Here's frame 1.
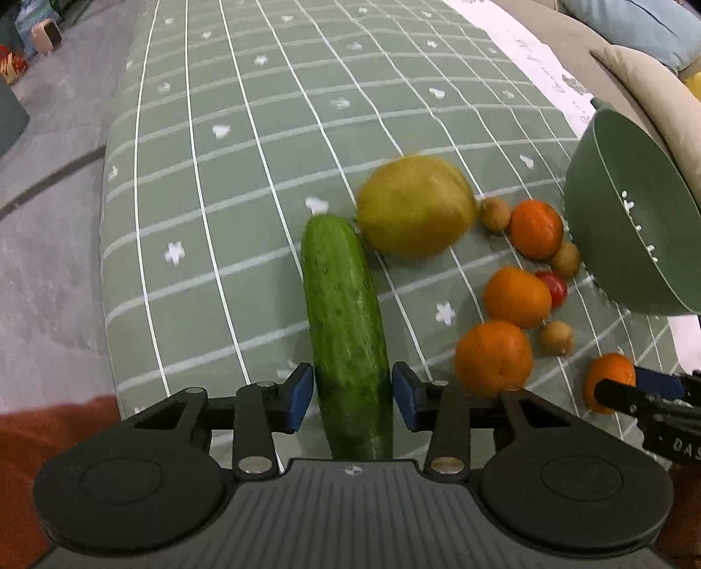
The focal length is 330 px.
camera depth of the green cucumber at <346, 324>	5.7 inches.
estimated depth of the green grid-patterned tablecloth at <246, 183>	8.2 inches.
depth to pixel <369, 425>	5.3 inches.
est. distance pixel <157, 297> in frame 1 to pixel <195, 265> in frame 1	1.3 inches.
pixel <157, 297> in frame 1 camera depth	7.0 inches.
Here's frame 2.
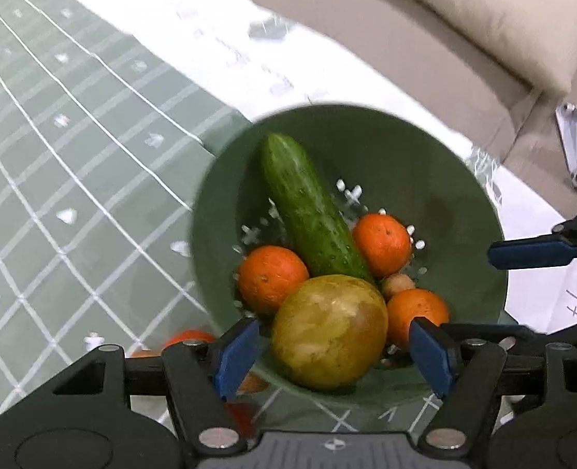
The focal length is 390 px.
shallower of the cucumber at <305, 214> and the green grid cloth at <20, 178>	The cucumber.
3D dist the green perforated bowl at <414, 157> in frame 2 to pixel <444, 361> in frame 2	7.8 inches.
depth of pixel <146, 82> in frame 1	9.1 inches.
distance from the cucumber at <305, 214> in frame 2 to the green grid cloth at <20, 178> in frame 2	10.3 inches.
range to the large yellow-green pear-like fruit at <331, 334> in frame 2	7.3 inches.
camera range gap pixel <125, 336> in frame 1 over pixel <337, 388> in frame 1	1.2 inches.
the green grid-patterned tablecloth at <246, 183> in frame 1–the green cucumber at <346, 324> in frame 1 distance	5.1 inches.
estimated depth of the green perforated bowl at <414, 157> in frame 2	10.5 inches.
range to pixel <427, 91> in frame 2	15.5 inches.
